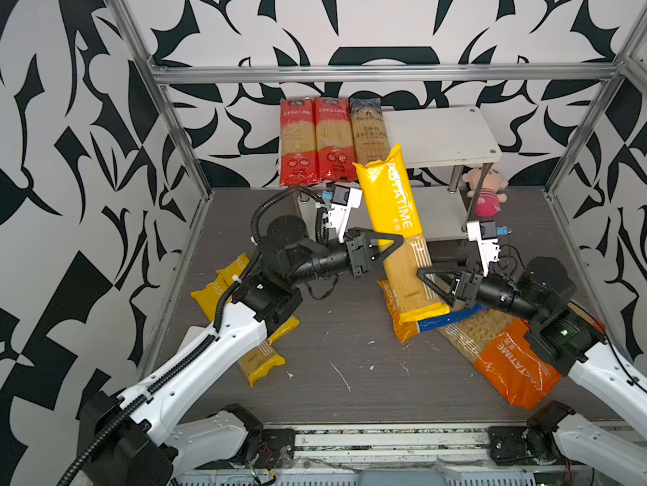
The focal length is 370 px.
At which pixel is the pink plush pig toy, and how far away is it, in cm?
(492, 196), 114.7 cm
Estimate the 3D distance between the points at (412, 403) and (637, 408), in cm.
45.5
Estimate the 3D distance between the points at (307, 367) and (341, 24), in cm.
82.2
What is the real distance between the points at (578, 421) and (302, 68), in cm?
97.9
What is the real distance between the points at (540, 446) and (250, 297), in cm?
58.1
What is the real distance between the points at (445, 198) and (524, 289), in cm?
62.6
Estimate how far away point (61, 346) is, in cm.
68.0
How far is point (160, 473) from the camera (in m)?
0.43
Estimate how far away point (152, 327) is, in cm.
98.0
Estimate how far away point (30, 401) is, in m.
0.61
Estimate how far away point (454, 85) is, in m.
1.01
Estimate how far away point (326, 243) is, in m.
0.59
